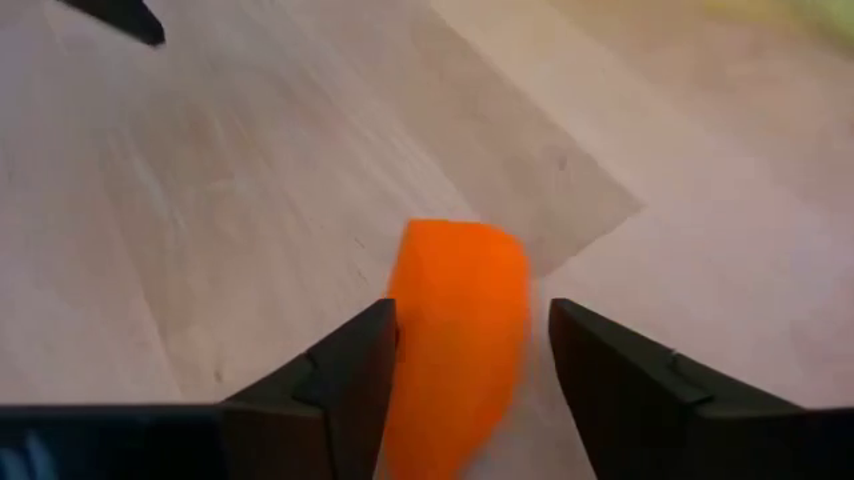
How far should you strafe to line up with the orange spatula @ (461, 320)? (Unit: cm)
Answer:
Probably 0.2 cm left.
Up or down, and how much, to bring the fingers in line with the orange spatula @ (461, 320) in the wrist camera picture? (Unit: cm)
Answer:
0.4 cm down in the tool frame.
